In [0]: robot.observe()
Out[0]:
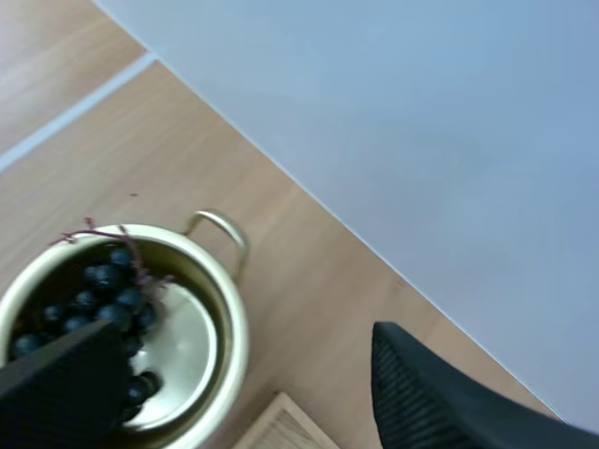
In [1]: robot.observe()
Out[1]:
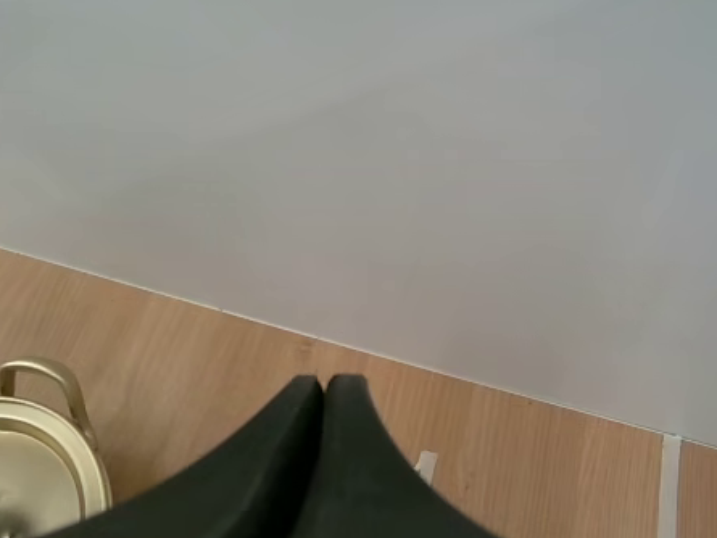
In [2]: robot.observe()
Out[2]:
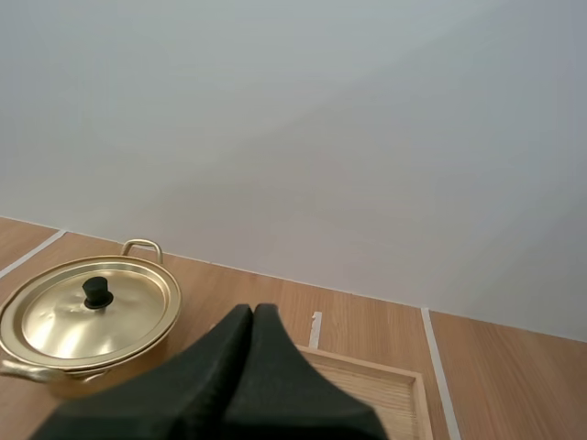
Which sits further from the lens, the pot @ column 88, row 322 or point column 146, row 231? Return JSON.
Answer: {"value": "point column 146, row 231"}
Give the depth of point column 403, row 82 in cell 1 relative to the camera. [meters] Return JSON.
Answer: {"value_m": 0.230}
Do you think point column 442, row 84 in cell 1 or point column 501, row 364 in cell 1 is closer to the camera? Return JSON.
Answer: {"value": "point column 442, row 84 in cell 1"}
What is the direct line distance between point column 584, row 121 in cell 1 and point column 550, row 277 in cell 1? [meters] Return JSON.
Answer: {"value_m": 0.112}
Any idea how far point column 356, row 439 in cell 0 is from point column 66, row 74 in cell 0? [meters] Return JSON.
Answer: {"value_m": 0.433}
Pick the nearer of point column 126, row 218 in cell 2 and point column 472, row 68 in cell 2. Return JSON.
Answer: {"value": "point column 472, row 68 in cell 2"}
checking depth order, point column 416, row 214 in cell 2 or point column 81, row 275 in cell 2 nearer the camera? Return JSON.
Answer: {"value": "point column 81, row 275 in cell 2"}
